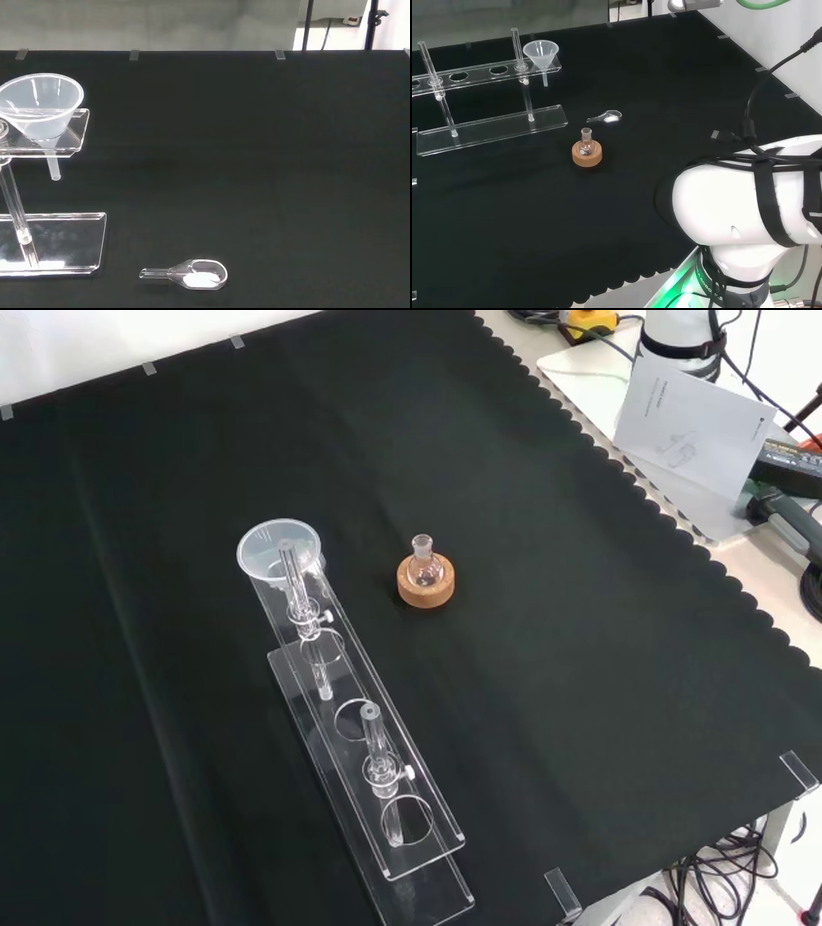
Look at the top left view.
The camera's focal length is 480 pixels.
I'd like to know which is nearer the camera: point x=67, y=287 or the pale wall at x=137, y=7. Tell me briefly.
Of point x=67, y=287 and the pale wall at x=137, y=7, the lower depth value goes to point x=67, y=287.

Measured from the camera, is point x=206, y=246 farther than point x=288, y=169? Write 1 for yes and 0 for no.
0

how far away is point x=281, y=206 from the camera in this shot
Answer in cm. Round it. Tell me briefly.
In camera coordinates, point x=281, y=206 has a depth of 69 cm.

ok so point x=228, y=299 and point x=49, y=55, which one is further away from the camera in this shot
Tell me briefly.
Comparing how far point x=228, y=299 and point x=49, y=55 are from the camera, the farther is point x=49, y=55.

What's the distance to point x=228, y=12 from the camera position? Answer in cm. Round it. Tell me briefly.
The z-distance from the camera to point x=228, y=12 is 132 cm.

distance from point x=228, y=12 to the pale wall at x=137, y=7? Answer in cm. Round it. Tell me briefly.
The vector from point x=228, y=12 to the pale wall at x=137, y=7 has a length of 24 cm.

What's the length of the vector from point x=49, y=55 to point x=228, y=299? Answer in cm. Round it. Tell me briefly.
A straight line from point x=49, y=55 to point x=228, y=299 would be 68 cm long.

